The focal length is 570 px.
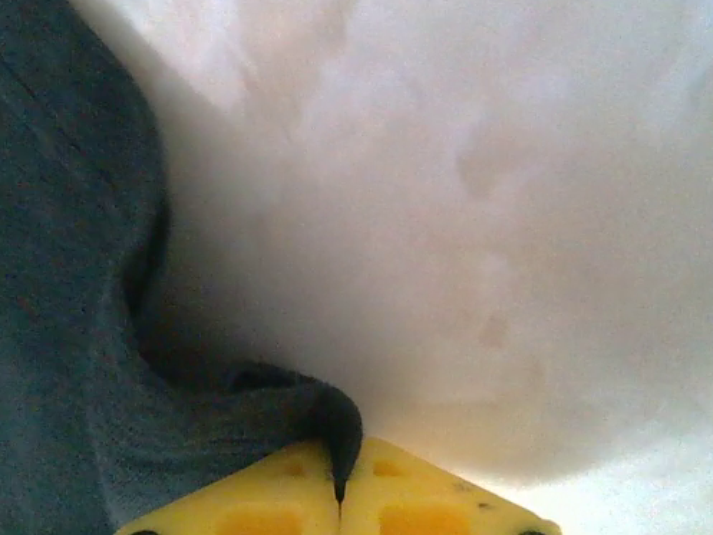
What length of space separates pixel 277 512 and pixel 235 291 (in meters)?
0.035

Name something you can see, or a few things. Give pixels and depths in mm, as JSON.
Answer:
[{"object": "dark cloth", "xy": [9, 337], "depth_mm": 101}]

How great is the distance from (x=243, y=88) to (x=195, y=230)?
0.025 metres

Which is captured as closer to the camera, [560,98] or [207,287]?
[560,98]

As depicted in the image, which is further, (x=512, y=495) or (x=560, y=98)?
(x=512, y=495)

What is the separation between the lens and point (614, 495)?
8.7 cm

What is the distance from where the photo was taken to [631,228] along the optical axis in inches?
2.72

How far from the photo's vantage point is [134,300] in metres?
0.095

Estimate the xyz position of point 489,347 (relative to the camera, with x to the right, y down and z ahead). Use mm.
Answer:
(19, 12, 82)

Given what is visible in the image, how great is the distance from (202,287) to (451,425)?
46 millimetres

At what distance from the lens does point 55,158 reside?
8.6 centimetres

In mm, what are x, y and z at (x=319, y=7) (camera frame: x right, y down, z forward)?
(-5, -32, 68)

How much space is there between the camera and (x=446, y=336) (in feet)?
0.273

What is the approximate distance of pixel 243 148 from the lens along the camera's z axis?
0.079m

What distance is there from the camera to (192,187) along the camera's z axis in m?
0.085

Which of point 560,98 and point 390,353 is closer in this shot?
point 560,98

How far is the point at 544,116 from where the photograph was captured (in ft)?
0.217

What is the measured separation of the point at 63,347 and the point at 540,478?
3.31 inches
